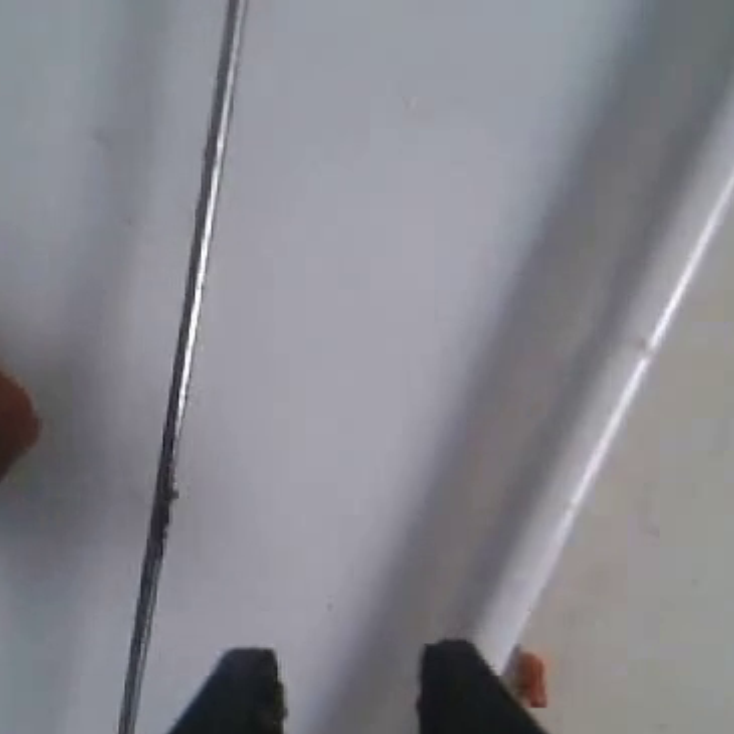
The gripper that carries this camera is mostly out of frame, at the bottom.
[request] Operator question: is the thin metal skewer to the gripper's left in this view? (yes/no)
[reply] Yes
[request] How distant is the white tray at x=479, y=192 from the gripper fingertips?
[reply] That's about 73mm.
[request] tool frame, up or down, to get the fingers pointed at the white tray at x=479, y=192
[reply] Shift up.
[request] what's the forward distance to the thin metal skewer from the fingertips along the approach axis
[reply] The thin metal skewer is 42mm ahead.
